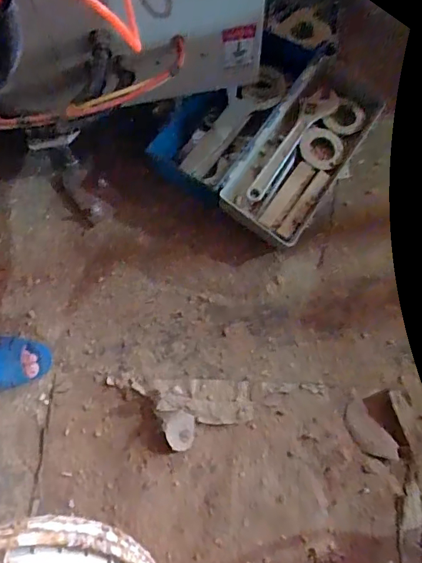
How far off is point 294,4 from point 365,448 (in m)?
0.87

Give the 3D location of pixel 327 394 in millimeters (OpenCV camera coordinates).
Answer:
(188, 183, 725)

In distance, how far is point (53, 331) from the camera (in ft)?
2.55

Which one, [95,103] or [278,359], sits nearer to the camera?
[95,103]

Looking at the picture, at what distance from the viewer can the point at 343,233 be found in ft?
2.77

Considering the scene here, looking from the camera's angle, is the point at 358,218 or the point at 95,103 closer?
the point at 95,103

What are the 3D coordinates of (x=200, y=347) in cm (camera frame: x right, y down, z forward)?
(-1.9, 11.2, 76.4)

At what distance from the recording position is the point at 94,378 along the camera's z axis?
74.6 centimetres

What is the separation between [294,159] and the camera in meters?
0.83

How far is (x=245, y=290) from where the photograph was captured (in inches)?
31.35

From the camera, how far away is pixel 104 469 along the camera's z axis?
69.7 centimetres

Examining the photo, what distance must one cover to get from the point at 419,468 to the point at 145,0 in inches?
33.39

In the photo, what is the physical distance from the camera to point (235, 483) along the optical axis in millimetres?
681

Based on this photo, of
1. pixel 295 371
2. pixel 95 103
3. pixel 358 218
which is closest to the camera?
pixel 95 103

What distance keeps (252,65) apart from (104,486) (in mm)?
754

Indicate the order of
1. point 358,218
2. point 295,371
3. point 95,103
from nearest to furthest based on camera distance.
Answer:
point 95,103 < point 295,371 < point 358,218

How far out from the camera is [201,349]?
0.76 metres

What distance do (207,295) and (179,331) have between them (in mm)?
80

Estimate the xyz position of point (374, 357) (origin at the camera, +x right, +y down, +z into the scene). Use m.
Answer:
(0.274, 0.127, 0.750)

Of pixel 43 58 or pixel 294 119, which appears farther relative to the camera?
pixel 294 119

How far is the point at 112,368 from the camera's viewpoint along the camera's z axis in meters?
0.75

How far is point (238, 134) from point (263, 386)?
48.2 cm

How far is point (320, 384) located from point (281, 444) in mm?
116
